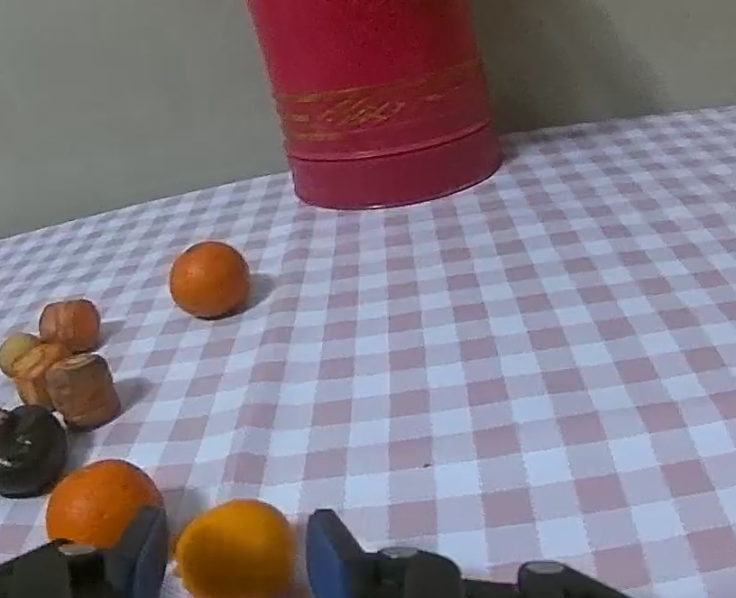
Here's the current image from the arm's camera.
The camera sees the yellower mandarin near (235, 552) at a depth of 164 millimetres.
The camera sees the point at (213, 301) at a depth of 330 millimetres.
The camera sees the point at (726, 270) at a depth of 292 millimetres.
